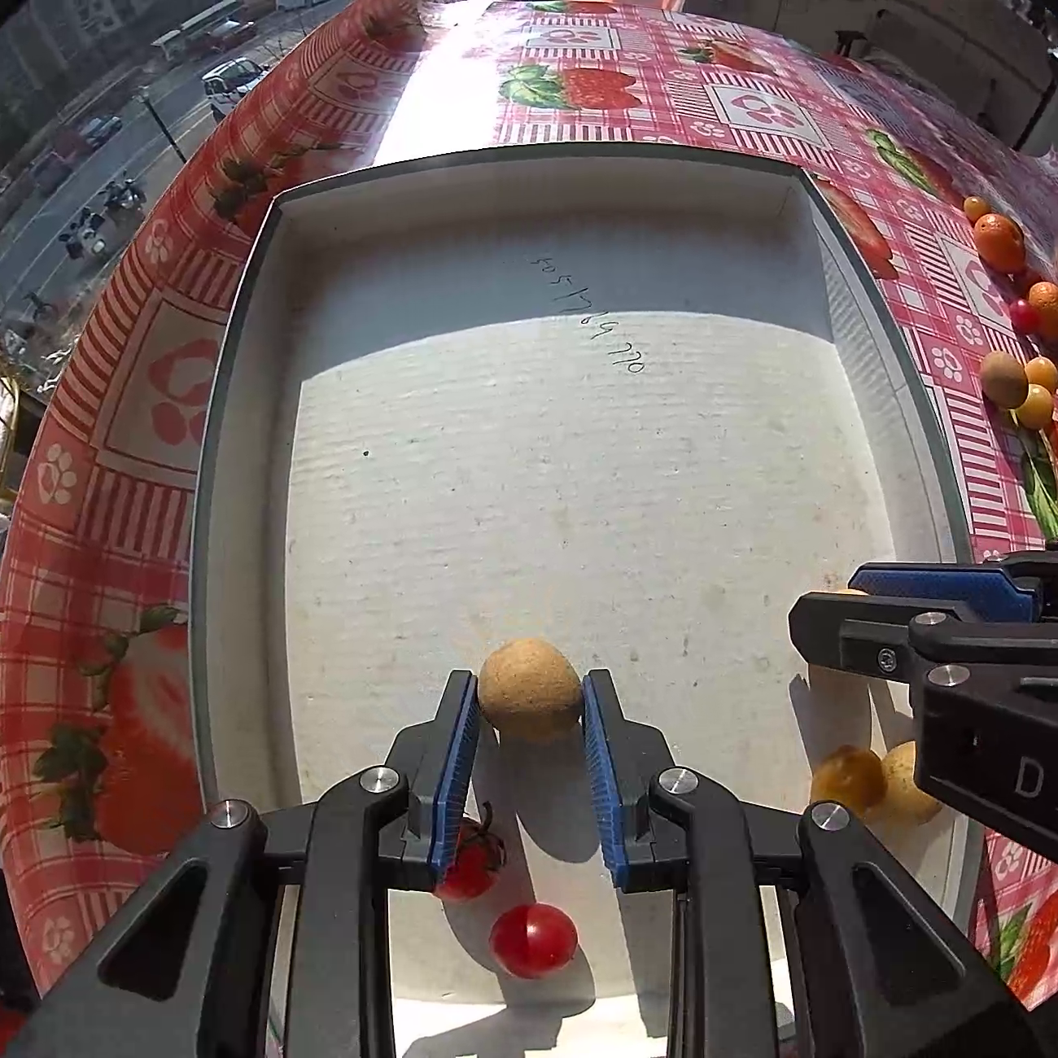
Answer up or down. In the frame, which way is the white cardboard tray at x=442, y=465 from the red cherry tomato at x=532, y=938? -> up
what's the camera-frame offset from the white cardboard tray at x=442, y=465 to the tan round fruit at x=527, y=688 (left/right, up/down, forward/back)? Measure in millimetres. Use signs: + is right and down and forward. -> 25, 56, -35
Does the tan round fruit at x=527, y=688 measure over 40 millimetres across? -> no
